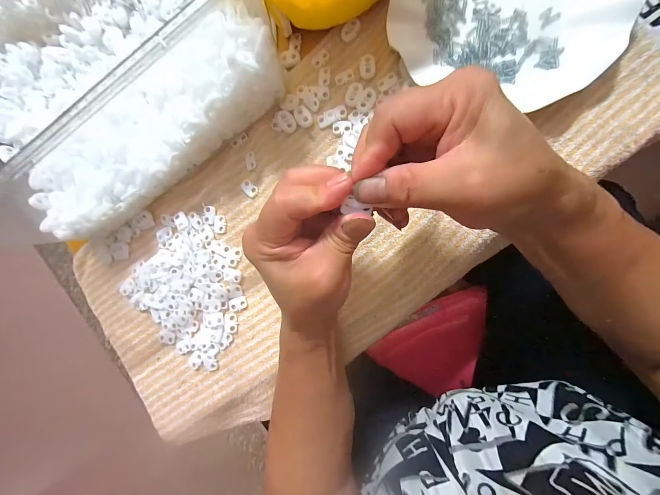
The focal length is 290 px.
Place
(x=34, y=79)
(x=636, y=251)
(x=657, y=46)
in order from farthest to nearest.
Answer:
1. (x=34, y=79)
2. (x=657, y=46)
3. (x=636, y=251)

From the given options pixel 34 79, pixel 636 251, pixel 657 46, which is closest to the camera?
pixel 636 251

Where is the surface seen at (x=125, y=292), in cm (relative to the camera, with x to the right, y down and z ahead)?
(-22.1, 4.9, 30.9)

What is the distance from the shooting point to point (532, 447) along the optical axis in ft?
0.618

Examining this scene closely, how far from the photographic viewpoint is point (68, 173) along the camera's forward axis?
0.903 feet

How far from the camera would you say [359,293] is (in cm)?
26.7

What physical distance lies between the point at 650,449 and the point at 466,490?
0.108 metres

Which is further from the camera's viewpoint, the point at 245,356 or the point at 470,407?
the point at 245,356

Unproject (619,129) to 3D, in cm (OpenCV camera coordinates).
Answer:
(24.0, -9.8, 23.7)

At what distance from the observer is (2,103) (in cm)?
28.8

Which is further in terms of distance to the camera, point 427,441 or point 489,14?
point 489,14

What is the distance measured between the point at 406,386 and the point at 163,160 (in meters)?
0.397

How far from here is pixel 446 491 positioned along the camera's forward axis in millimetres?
193

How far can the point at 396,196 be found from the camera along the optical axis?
0.147 meters

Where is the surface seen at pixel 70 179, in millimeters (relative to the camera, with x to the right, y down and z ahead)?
(-250, -66, 276)

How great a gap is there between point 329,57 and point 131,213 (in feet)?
0.829

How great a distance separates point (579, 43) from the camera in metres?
0.233

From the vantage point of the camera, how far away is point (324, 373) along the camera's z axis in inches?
9.23

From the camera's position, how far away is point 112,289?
316 millimetres

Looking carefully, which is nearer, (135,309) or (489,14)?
(489,14)

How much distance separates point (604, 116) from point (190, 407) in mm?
467

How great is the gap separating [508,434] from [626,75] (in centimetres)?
30.3

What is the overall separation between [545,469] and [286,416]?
18.7cm
